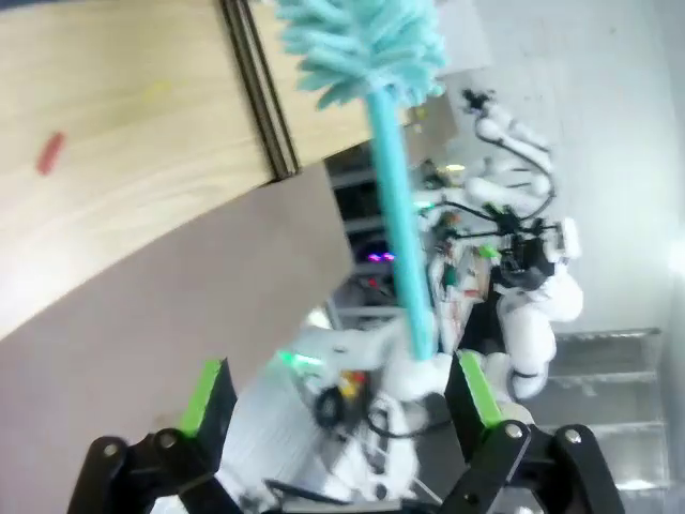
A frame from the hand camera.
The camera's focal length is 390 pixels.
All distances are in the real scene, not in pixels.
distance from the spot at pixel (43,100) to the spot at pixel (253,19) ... 28 centimetres.
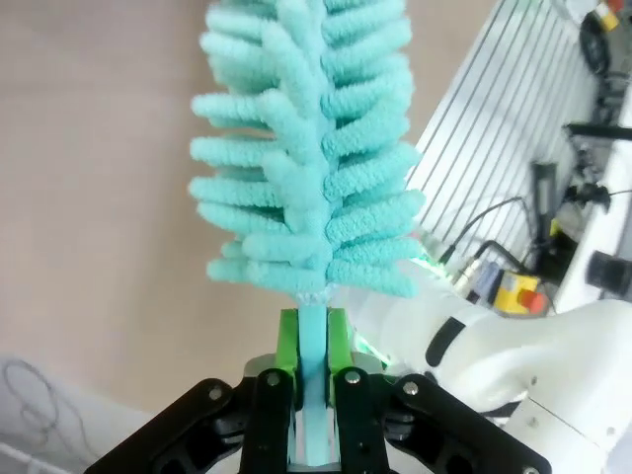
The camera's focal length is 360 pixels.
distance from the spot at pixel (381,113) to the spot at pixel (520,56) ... 70 centimetres.
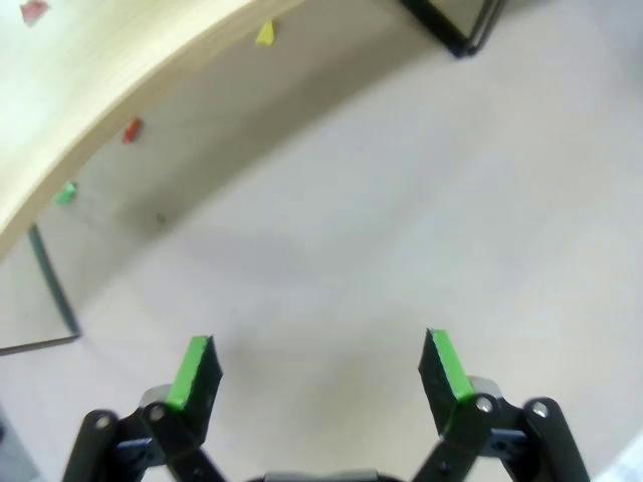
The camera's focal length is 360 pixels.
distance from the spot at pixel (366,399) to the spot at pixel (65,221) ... 30 centimetres.
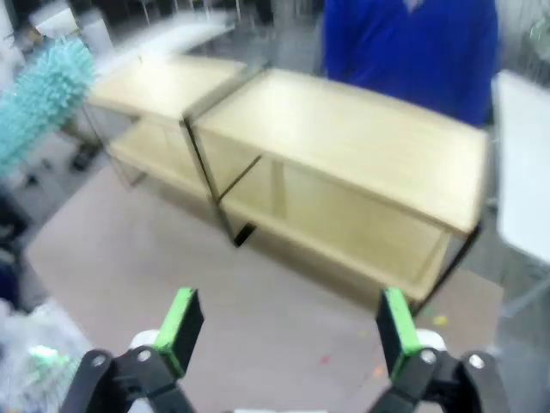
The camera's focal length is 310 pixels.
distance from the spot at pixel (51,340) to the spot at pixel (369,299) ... 81 centimetres.
